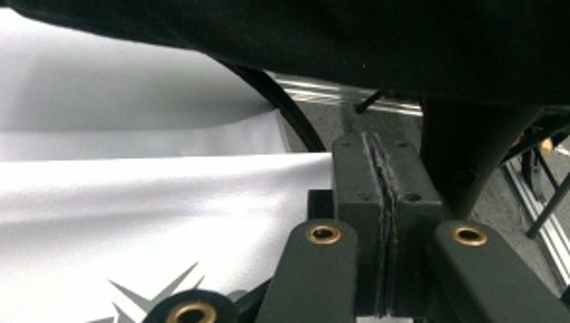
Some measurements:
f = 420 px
the point at 468,165 depth value: 33.8 cm.
nearer to lens (the point at 555,165 / the point at 460,178): The point at 460,178.
the point at 379,205 distance to camera: 8.1 cm.
Euclidean the point at 468,165–the point at 555,165: 111.6 cm.
nearer to lens (the point at 464,289 / the point at 373,122): The point at 464,289.
depth reading for the point at 474,155: 32.8 cm.
the point at 373,122 distance from the point at 464,289: 128.0 cm.
